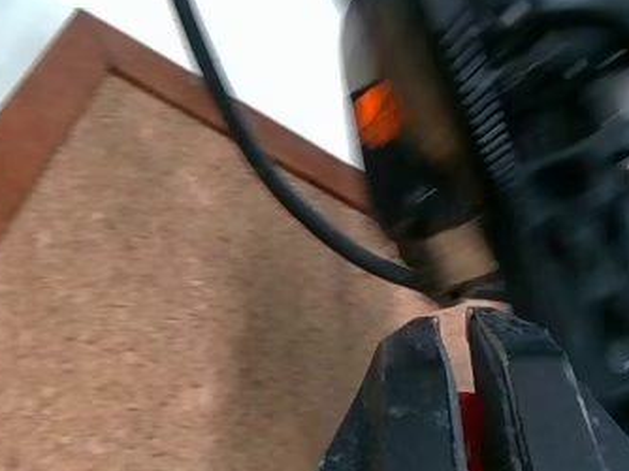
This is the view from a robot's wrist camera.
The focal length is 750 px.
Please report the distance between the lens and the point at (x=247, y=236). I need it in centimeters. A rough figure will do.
23 centimetres
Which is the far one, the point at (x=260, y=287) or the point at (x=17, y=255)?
the point at (x=260, y=287)
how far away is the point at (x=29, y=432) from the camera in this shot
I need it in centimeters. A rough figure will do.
16 centimetres
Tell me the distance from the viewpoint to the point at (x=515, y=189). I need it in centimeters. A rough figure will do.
12 centimetres
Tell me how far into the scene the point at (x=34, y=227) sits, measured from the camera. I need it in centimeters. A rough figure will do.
19 centimetres
